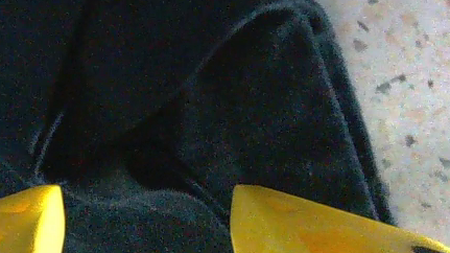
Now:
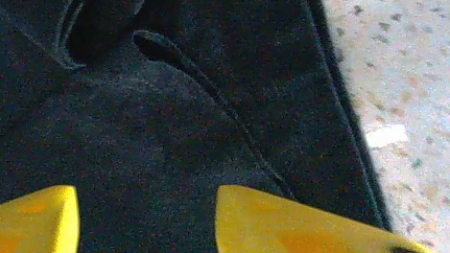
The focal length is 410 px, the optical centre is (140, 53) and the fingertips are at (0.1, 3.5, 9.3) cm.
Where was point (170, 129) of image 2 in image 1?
out of view
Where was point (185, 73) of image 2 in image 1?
[189, 195]
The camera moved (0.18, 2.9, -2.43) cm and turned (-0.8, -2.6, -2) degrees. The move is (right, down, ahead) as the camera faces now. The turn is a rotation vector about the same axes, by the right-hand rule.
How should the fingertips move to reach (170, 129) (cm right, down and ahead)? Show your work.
Same point in image 1: out of view, so can't triangulate
Estimated depth ≈ 13.8 cm
Right of the camera = (x − centre x) × depth / focal length = (170 − 140) × 13.8 / 410 = 1.0 cm
Down from the camera = (y − centre y) × depth / focal length = (129 − 53) × 13.8 / 410 = 2.6 cm
Offset = (right, down, depth) − fingertips = (1.0, 2.6, 13.8) − (0.1, 3.5, 9.3) = (0.9, -0.9, 4.5) cm
Between the fingers? no
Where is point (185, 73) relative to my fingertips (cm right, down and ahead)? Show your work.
Same point in image 1: (189, 195)
Lens distortion: small
Corrected for the turn = (189, 195) rotated by (0.8, 2.6, 2) degrees = (203, 191)
Parallax in y = 191 − 73 = 118 px
Pixels from centre = 191 − 53 = 138 px
Depth = (focal length × move down − pixels from centre × move ahead) / parallax = (410 × 2.9 − 138 × (-2.43)) / 118 = (1189 − (-335.34)) / 118 = 1524.34 / 118 = 12.9 cm
Right of the camera = (x − centre x) × depth / focal length = (185 − 140) × 12.9 / 410 = 1.4 cm
Down from the camera = (y − centre y) × depth / focal length = (73 − 53) × 12.9 / 410 = 0.6 cm
Offset = (right, down, depth) − fingertips = (1.4, 0.6, 12.9) − (0.1, 3.5, 9.3) = (1.3, -2.9, 3.6) cm
Between the fingers? no
